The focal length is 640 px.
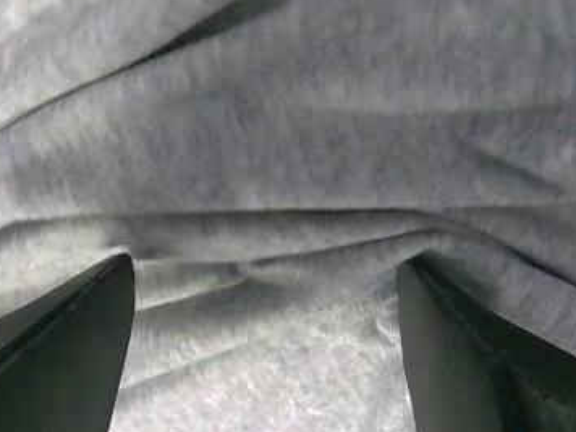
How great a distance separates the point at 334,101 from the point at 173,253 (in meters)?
0.05

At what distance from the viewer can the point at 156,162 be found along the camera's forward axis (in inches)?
4.73

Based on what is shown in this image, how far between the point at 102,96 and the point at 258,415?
133mm

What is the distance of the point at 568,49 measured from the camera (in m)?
0.10

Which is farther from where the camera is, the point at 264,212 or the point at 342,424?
the point at 342,424

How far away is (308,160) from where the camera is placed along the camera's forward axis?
0.386 ft

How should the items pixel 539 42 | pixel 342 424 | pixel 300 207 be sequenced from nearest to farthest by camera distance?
pixel 539 42 → pixel 300 207 → pixel 342 424

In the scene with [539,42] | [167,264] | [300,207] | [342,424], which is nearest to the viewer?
[539,42]

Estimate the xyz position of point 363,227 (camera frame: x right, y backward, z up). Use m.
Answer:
(0.015, -0.127, -0.002)

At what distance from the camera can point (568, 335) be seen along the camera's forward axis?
130mm

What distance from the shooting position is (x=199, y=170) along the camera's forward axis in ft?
0.39

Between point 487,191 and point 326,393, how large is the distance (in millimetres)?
103

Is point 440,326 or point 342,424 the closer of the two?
point 440,326

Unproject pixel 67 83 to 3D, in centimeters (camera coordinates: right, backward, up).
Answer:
(-4.1, -11.8, 2.5)

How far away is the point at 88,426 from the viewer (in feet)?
0.39

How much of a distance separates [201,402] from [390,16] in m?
0.15

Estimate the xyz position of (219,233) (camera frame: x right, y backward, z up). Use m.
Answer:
(-0.014, -0.132, -0.004)

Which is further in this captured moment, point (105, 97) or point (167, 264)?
point (167, 264)

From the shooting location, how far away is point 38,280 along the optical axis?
157 millimetres

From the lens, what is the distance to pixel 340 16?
0.335ft

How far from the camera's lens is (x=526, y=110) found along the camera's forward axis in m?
0.11

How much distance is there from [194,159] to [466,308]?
0.06 meters

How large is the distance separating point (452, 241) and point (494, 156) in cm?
2.3
